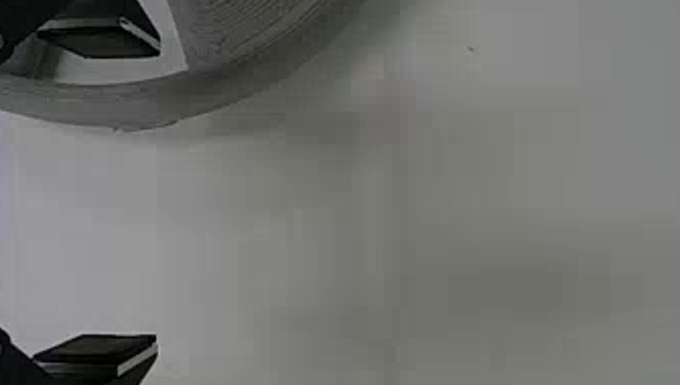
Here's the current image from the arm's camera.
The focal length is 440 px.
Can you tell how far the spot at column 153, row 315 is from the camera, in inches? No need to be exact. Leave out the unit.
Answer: 9
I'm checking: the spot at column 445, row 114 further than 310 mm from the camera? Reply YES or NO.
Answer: NO
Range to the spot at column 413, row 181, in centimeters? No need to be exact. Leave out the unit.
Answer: 24
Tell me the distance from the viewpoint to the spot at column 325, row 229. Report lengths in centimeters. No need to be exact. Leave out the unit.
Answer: 24
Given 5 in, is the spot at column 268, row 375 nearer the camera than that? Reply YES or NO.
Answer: NO
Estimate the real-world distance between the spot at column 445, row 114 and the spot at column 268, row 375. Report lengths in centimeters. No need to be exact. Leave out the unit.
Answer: 17
